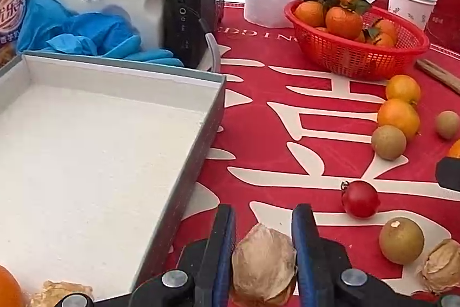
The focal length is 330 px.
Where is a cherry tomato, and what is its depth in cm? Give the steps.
Pixel: (358, 195)
Opposite edges: (360, 180), (360, 217)
Apparent size = 217 - 180 = 37 px
Actual size ~ 2.2 cm
Depth = focal length * actual size / apparent size = 330 * 2.2 / 37 = 19.6 cm
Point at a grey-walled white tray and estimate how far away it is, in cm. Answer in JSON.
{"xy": [67, 168], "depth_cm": 19.7}
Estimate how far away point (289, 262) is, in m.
0.096
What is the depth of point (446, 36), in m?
1.290
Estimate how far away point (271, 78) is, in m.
0.323
